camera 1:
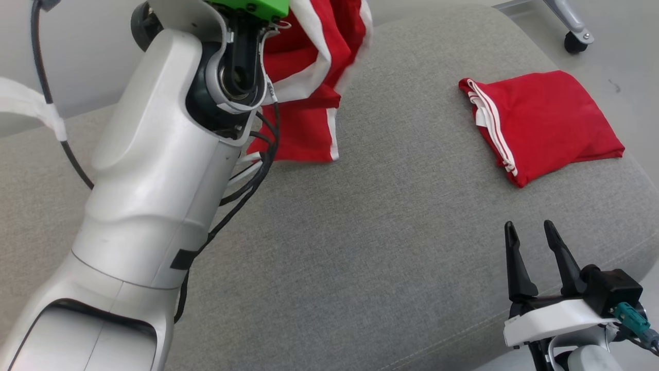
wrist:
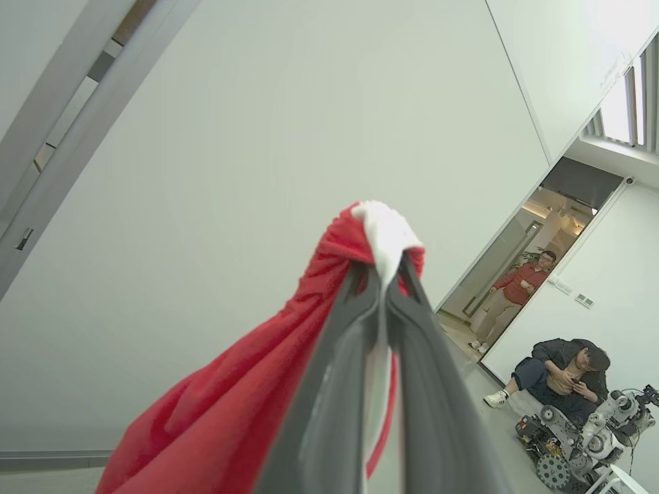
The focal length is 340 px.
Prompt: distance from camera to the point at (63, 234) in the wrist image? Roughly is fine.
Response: about 49 centimetres

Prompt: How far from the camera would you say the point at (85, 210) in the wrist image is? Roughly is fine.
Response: about 48 centimetres

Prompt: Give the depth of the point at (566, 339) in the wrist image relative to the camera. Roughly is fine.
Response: about 286 centimetres

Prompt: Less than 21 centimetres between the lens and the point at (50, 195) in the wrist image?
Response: no

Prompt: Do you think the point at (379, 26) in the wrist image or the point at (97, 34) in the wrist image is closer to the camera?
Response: the point at (97, 34) in the wrist image

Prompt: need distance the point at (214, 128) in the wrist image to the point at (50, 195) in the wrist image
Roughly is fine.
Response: about 22 centimetres

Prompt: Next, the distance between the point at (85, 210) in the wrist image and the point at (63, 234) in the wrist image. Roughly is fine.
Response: about 5 centimetres

